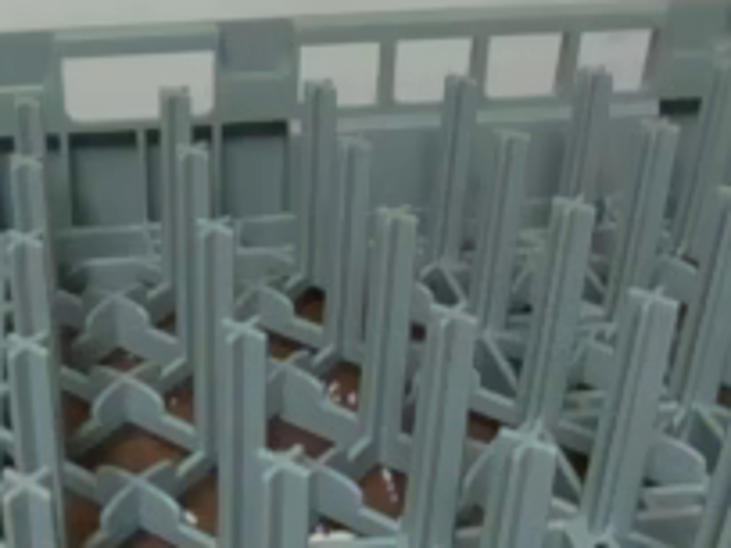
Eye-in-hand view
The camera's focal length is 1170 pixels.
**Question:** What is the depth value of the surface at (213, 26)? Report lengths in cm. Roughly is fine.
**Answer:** 45 cm

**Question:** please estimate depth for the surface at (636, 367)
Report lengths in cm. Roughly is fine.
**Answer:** 31 cm

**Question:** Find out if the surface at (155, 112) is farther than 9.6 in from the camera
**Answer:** Yes

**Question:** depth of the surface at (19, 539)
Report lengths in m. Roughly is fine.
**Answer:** 0.23 m

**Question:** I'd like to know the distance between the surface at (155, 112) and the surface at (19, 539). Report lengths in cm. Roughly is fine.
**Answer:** 27 cm

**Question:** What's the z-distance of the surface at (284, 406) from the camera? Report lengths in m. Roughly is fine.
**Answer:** 0.38 m

